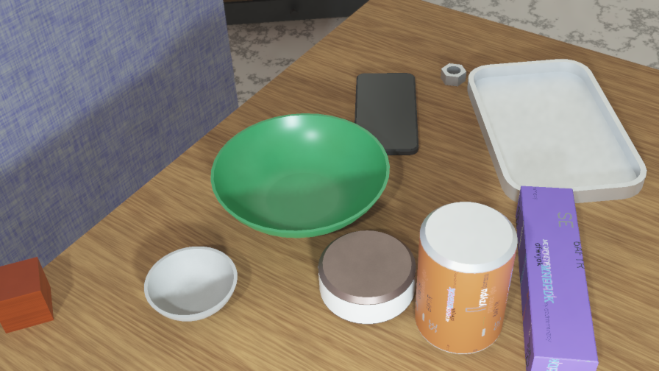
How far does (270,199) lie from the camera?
0.783m

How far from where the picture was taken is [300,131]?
823mm

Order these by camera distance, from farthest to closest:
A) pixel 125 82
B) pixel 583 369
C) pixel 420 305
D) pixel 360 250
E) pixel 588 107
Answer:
pixel 125 82 → pixel 588 107 → pixel 360 250 → pixel 420 305 → pixel 583 369

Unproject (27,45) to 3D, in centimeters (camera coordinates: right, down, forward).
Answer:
(-39.6, -18.4, 102.1)

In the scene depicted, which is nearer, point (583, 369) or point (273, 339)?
point (583, 369)

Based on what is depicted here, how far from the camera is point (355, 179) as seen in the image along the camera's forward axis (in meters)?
0.790

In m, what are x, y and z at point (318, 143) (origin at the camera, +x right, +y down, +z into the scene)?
(-0.012, -0.045, 0.821)

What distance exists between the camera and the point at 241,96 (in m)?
2.254

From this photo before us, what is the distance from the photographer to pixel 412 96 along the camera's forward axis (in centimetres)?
89.3

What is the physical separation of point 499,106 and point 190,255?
1.291 ft

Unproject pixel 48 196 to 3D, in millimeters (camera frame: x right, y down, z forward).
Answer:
(-414, 17, 1151)

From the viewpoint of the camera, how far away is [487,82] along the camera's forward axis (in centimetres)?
91.6

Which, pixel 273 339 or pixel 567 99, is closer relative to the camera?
pixel 273 339

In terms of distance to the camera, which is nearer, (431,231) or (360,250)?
(431,231)

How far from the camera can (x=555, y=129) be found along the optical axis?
2.783 ft

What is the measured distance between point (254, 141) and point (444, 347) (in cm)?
30.1

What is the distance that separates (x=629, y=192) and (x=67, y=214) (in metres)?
0.821

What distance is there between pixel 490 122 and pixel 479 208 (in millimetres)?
270

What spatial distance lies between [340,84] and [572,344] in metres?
0.447

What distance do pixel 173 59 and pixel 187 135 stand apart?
6.10 inches

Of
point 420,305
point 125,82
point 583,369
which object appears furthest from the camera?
point 125,82

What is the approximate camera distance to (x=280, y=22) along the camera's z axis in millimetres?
2547

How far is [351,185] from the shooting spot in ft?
2.587
